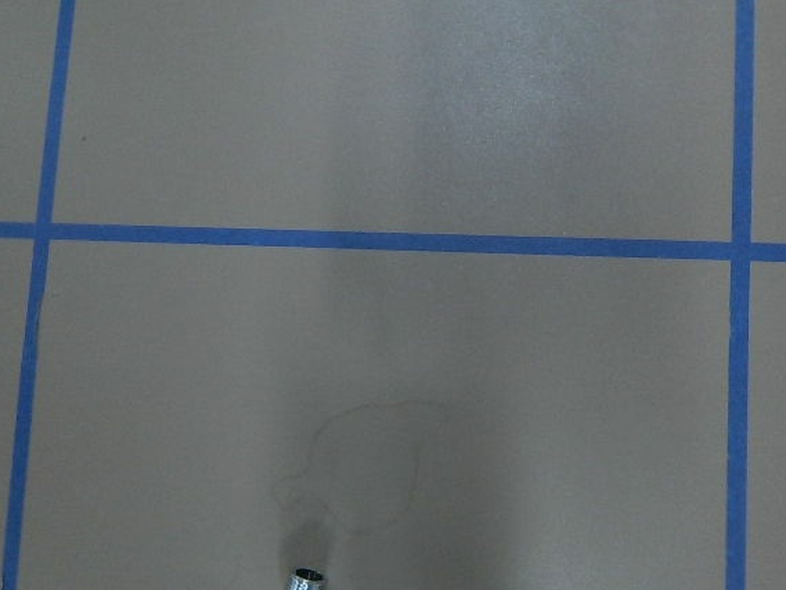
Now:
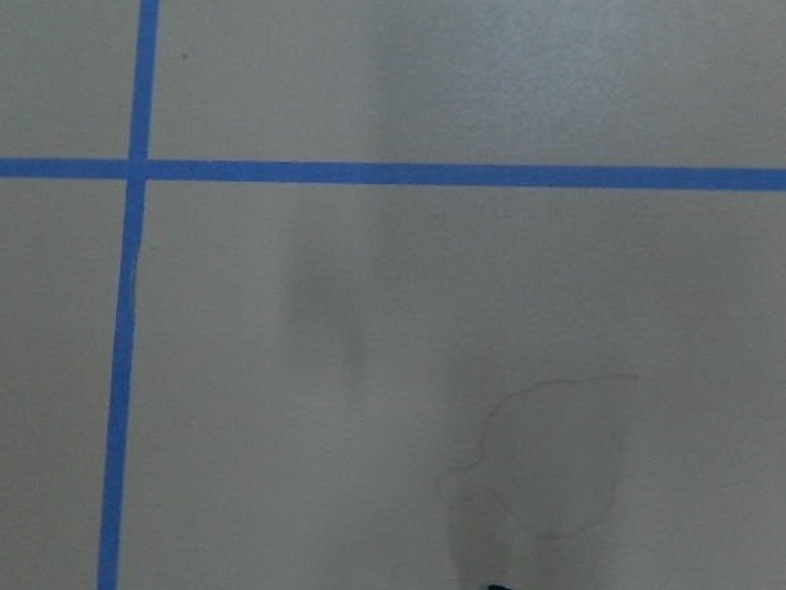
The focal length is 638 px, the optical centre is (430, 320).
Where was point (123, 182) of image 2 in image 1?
[31, 241]
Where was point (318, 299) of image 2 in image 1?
[184, 339]
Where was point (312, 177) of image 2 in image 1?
[181, 240]
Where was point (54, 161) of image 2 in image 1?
out of view
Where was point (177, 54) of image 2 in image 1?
[77, 138]
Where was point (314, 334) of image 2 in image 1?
[180, 367]
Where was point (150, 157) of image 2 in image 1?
[53, 220]
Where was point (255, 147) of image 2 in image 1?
[137, 214]
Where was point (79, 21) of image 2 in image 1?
[0, 109]
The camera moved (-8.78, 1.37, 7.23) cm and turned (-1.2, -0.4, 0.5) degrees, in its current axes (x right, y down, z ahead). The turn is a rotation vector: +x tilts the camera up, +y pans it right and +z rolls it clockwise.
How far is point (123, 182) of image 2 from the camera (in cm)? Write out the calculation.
Match in image 1: (31, 241)
Lens distortion: small
Without the rotation = (31, 241) rotated by (1.2, 0.4, -0.5) degrees = (35, 231)
Shift in x = 35 - 123 = -88 px
Pixels from centre = 35 - 430 = -395 px
Depth = (focal length · move right - pixels from centre · move ahead) / shift = (638 · (-8.78) - (-395) · 7.23) / (-88) = (-5601.64 - (-2855.85)) / (-88) = -2745.79 / (-88) = 31.2 cm
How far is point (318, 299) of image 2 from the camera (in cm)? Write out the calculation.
Match in image 1: (184, 339)
Lens distortion: small
Without the rotation = (184, 339) rotated by (1.2, 0.4, -0.5) degrees = (189, 328)
Shift in x = 189 - 318 = -129 px
Pixels from centre = 189 - 430 = -241 px
Depth = (focal length · move right - pixels from centre · move ahead) / shift = (638 · (-8.78) - (-241) · 7.23) / (-129) = (-5601.64 - (-1742.43)) / (-129) = -3859.21 / (-129) = 29.9 cm
